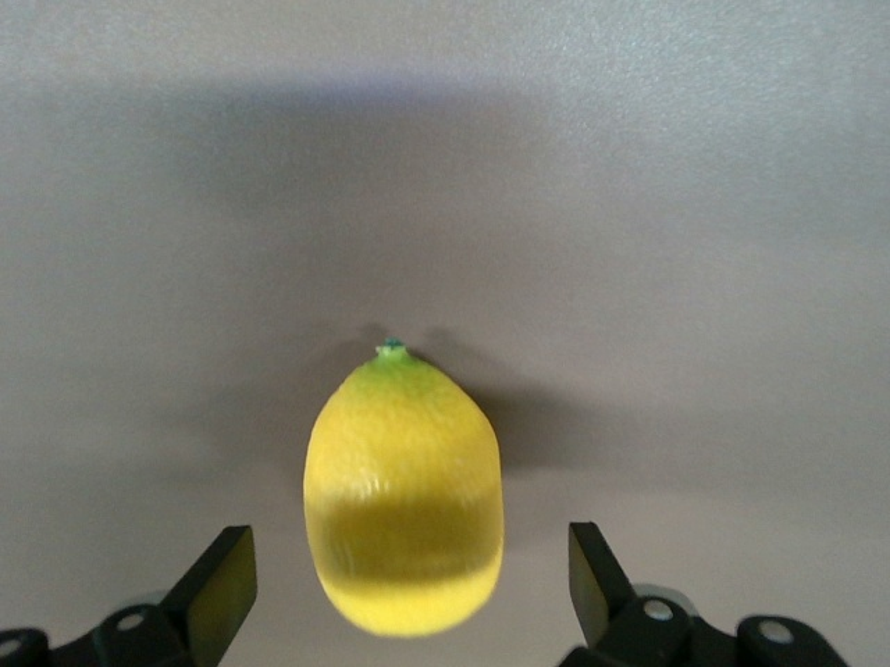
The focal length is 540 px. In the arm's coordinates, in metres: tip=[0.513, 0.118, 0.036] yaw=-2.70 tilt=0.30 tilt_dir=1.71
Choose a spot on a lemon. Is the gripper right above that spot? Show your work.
Lemon: pixel (403, 493)
Spot straight below the gripper: (413, 531)
Offset right in the image ≈ 0.000 m
Offset up in the image ≈ 0.023 m
Image right, in the arm's axes = (cos(yaw), sin(yaw)) = (cos(-2.70), sin(-2.70)) = (-0.904, -0.427)
Image up, in the arm's axes = (-sin(yaw), cos(yaw)) = (0.427, -0.904)
Move = offset right · image right + offset up · image up = 0.000 · (-0.904, -0.427) + 0.023 · (0.427, -0.904) = (0.010, -0.021) m
Target = tip + move = (0.513, 0.118) + (0.010, -0.021) = (0.523, 0.097) m
Length of the move = √(0.010² + (-0.021)²) = 0.023 m
Lined up (within 0.02 m)? 0.023 ≥ 0.02, so no
